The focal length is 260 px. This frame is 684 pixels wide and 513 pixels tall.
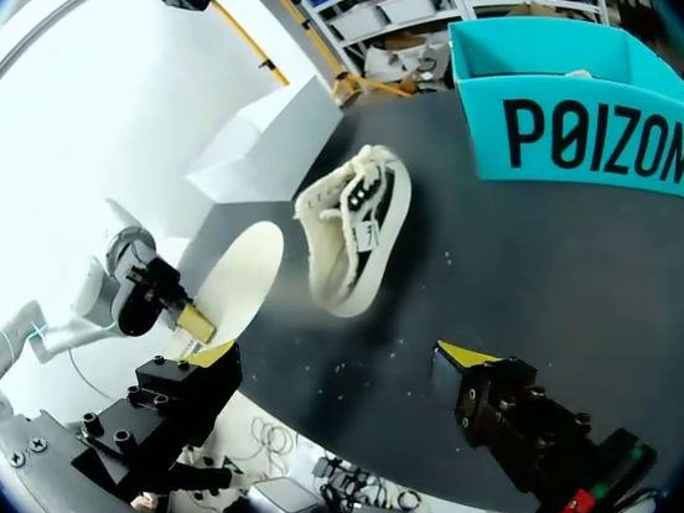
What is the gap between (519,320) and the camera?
0.218 m

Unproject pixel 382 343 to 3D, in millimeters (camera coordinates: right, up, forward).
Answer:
(46, -100, 287)

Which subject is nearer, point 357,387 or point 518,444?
point 518,444

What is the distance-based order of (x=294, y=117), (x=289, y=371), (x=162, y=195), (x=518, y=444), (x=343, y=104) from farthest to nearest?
(x=343, y=104)
(x=162, y=195)
(x=294, y=117)
(x=289, y=371)
(x=518, y=444)

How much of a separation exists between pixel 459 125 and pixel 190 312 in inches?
19.40

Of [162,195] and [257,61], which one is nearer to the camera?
[162,195]

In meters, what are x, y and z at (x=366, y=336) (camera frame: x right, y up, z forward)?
(0.029, -0.095, 0.301)

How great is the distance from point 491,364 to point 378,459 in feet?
0.767

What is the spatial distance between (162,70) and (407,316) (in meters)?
1.951

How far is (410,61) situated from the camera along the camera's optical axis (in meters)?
1.698

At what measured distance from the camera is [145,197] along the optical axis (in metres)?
1.218

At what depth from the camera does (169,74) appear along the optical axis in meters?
1.122

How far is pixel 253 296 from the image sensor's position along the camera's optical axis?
246 millimetres

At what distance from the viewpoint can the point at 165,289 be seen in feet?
0.887

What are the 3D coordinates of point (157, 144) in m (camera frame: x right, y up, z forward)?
(-1.129, 0.691, 1.210)

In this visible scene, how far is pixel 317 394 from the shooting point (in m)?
0.292

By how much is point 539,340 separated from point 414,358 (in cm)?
13.7

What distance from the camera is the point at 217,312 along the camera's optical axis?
0.250 metres

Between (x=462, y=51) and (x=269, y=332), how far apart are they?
1.899 ft

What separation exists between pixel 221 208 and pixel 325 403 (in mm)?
634

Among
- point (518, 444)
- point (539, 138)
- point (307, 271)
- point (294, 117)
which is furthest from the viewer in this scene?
point (294, 117)

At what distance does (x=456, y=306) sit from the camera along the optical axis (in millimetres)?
263

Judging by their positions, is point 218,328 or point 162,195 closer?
point 218,328
